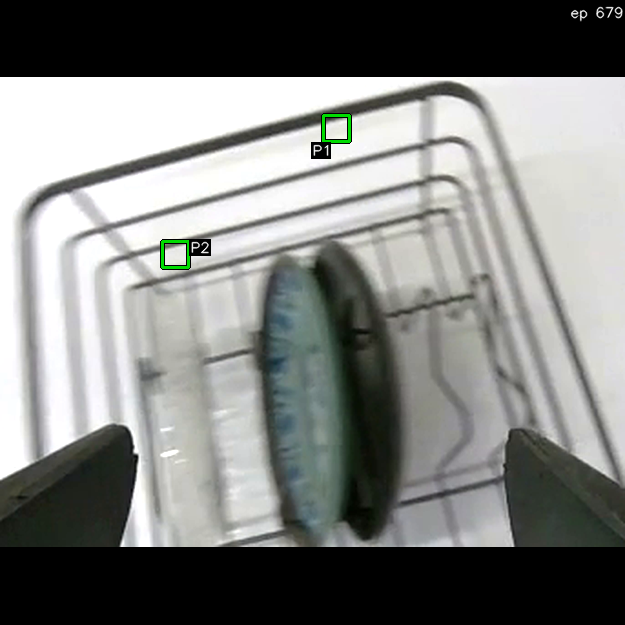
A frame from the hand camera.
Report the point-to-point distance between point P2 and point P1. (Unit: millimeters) approx 141 millimeters
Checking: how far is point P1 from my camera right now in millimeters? Approximately 504 millimeters.
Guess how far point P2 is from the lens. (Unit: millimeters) I'd say 487 millimeters.
